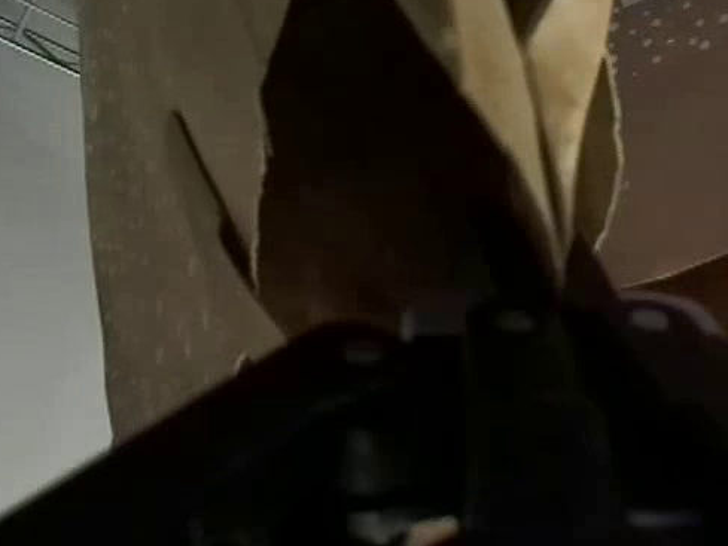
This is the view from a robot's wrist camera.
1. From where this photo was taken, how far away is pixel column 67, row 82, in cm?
98.3 centimeters
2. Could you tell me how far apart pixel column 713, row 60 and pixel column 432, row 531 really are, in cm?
34.5 centimeters
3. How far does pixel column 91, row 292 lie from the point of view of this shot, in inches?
33.6 inches
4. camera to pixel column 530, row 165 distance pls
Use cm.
13.5 centimeters
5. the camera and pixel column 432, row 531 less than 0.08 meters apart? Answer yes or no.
no
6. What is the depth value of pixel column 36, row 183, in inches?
34.6 inches
